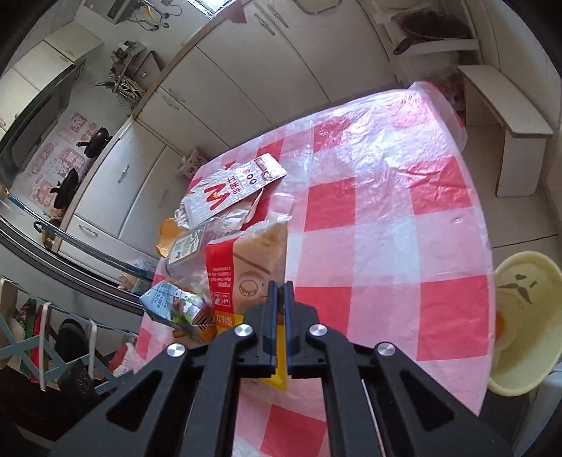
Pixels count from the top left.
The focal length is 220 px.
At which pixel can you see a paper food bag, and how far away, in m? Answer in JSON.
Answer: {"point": [228, 193], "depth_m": 0.260}
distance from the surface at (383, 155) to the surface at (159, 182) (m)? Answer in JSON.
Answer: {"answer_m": 1.374}
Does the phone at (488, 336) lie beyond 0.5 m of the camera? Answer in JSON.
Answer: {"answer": null}
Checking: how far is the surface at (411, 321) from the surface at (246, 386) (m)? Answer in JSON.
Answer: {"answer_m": 0.145}
